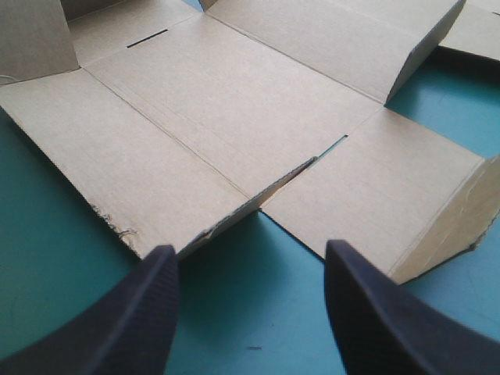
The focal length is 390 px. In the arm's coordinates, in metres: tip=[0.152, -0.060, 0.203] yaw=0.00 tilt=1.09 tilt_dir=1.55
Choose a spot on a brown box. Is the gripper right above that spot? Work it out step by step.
Brown box: at (234, 101)
Where the gripper would land: below the image
Offset right in the image ~ -0.005 m
Offset up in the image ~ 0.253 m
Image right, in the arm's axes = (cos(yaw), sin(yaw)) = (cos(0.00), sin(0.00)) = (1.000, 0.000)
Image up, in the arm's axes = (-sin(yaw), cos(yaw)) = (0.000, 1.000)
Move = offset right * image right + offset up * image up = -0.005 * (1.000, 0.000) + 0.253 * (0.000, 1.000) = (-0.005, 0.253) m
New position = tip + move = (0.152, -0.060) + (-0.005, 0.253) = (0.147, 0.193) m
Distance to move = sqrt((-0.005)**2 + 0.253**2) = 0.253 m
Lined up (within 0.02 m)? 0.253 >= 0.02, so no
